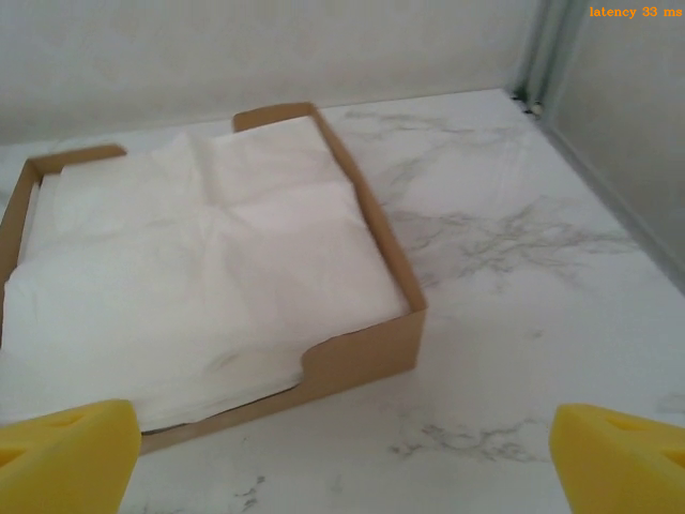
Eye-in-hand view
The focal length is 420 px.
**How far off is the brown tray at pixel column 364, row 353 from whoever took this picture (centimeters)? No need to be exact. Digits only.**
20

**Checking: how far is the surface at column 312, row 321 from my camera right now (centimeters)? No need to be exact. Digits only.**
21

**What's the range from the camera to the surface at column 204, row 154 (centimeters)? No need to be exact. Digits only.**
30

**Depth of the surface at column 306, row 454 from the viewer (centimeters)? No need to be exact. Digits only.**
21

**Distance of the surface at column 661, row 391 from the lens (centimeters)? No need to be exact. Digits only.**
22

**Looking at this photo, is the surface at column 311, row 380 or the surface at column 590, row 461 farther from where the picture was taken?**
surface at column 311, row 380

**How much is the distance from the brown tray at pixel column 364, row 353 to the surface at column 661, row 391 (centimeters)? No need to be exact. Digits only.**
16

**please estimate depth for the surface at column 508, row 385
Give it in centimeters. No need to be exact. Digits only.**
23

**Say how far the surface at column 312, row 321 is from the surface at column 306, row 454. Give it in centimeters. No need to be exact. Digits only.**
7

